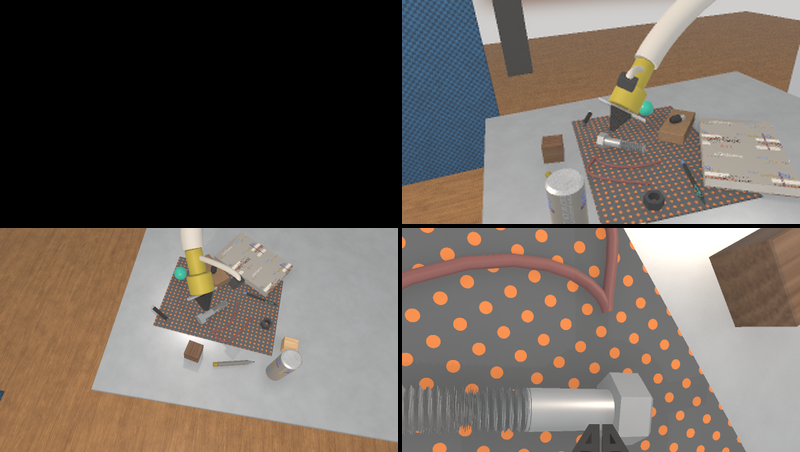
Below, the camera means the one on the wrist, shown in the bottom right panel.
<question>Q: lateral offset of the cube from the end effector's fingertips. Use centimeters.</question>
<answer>Right 8.6 cm.</answer>
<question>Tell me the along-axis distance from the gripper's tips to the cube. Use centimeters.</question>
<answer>Roughly 7.2 cm.</answer>
